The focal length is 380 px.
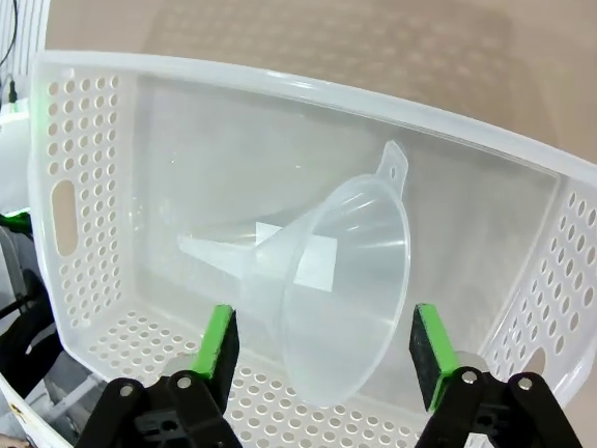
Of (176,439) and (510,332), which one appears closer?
(176,439)

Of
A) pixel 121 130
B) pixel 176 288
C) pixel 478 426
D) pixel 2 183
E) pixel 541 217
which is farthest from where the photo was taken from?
pixel 2 183

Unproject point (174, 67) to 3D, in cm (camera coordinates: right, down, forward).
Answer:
(-4.7, -5.8, 12.7)

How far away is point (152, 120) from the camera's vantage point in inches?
8.98

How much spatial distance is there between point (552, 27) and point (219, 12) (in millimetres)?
177

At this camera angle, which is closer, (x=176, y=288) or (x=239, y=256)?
(x=239, y=256)

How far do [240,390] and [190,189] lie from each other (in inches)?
5.56

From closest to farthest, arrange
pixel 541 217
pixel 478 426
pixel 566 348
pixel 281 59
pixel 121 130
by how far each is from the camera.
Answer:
pixel 478 426 < pixel 566 348 < pixel 541 217 < pixel 281 59 < pixel 121 130

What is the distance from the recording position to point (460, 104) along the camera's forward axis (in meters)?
0.160

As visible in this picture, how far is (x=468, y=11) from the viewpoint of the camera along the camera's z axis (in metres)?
0.143

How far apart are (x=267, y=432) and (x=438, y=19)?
254 mm

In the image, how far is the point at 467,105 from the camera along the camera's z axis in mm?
159

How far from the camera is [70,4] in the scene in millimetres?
224

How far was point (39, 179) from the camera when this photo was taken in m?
0.184

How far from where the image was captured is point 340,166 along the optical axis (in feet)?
0.635

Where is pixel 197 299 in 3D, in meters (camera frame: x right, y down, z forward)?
(-0.075, 0.056, 0.268)

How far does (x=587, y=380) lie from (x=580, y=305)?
122mm

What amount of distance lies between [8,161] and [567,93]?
0.559 metres

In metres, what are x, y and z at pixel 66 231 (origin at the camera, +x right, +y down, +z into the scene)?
(-0.151, 0.005, 0.213)

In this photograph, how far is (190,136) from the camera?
0.222m

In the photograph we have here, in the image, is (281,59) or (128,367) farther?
(128,367)

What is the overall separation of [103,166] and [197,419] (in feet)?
0.657

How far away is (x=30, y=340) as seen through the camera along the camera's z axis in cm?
164.8
